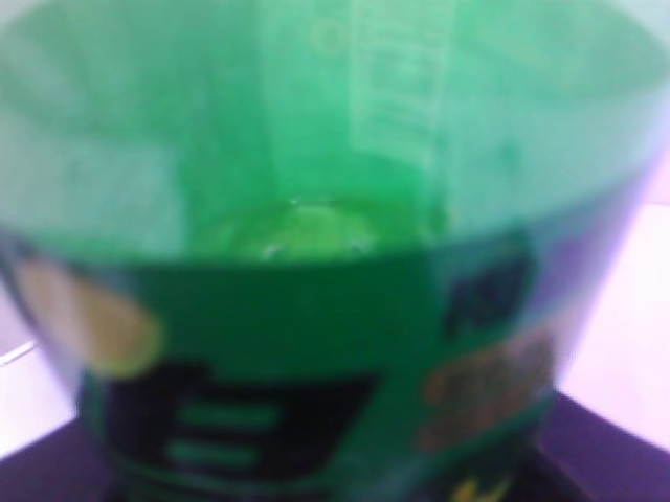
In the real scene, the spot at pixel (610, 398) and the spot at pixel (625, 320) are separated by 1.4 inches, point to point.
Relative to the camera, the spot at pixel (592, 366) sits at a depth of 7.5 inches.
From the lens, the spot at pixel (625, 320) is about 8.0 inches away.
The distance from the camera to the spot at pixel (604, 317) is 8.1 inches.
